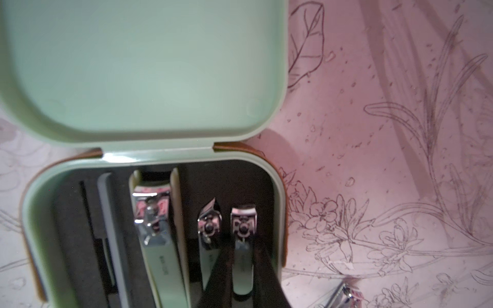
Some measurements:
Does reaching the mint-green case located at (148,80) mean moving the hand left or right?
left
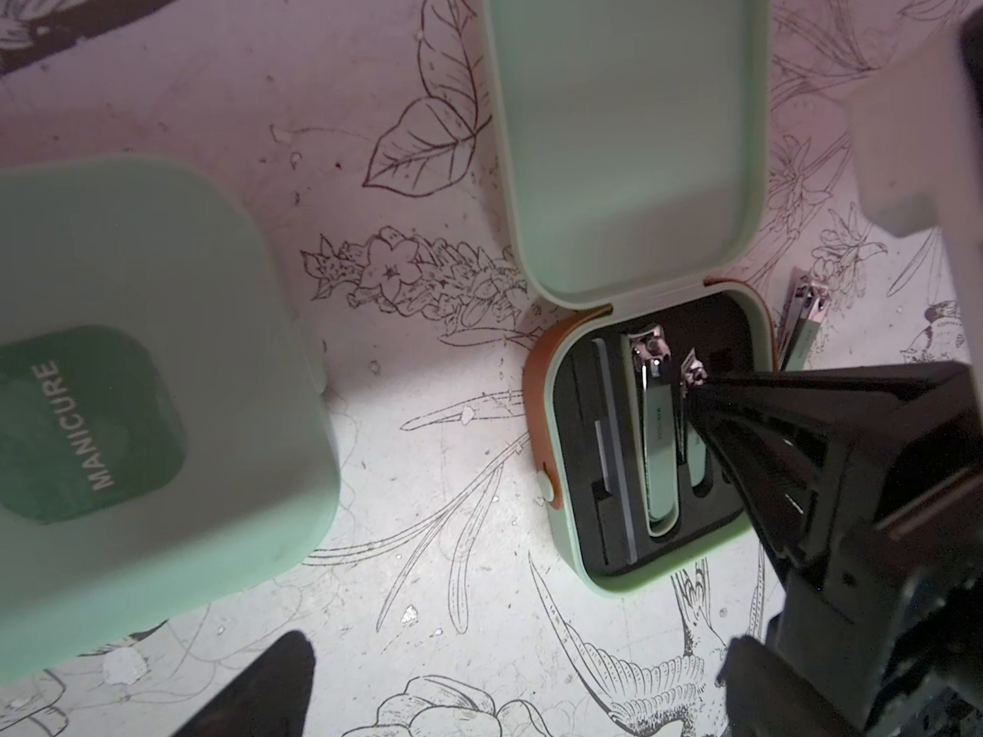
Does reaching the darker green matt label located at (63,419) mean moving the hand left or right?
left
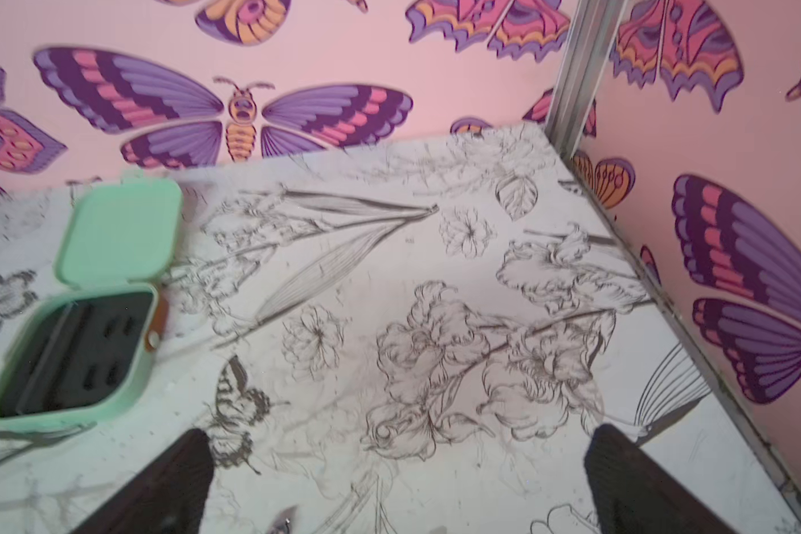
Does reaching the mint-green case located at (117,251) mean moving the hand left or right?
left
